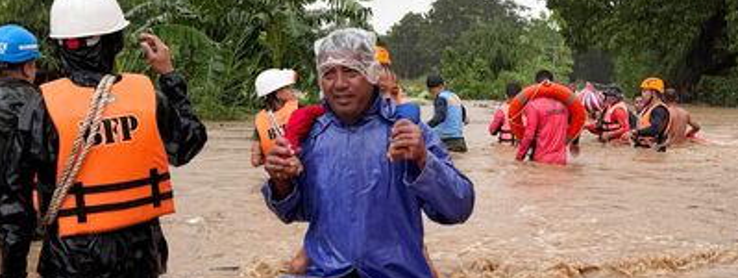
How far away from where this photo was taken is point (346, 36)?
175 inches

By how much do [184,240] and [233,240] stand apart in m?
0.35

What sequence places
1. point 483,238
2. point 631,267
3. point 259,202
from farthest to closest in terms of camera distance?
point 259,202 > point 483,238 > point 631,267

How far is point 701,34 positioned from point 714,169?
24518 mm

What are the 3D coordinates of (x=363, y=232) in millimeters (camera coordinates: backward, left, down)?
(-4636, 21, 393)

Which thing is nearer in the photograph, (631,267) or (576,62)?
(631,267)

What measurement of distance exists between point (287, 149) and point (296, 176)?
15 cm

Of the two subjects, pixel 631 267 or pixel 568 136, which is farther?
pixel 568 136

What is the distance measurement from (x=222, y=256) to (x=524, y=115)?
7.15 meters

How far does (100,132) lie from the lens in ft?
14.8

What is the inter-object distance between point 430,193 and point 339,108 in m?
0.54

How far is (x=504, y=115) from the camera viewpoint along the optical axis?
1734cm

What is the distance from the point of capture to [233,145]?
17114 millimetres

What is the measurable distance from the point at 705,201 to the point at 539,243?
10.7 feet

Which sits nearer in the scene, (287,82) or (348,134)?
(348,134)

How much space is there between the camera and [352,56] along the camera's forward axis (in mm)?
4458

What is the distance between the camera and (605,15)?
35103 mm

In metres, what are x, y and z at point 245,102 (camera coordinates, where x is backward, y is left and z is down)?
(-25.20, 2.82, -0.83)

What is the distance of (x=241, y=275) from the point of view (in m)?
6.10

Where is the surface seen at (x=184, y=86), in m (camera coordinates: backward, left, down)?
(-4.75, 0.79, -0.23)

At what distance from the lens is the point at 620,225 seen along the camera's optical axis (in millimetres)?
8278

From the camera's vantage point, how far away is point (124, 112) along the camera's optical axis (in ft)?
15.0

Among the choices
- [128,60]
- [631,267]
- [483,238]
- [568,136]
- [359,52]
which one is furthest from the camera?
[128,60]
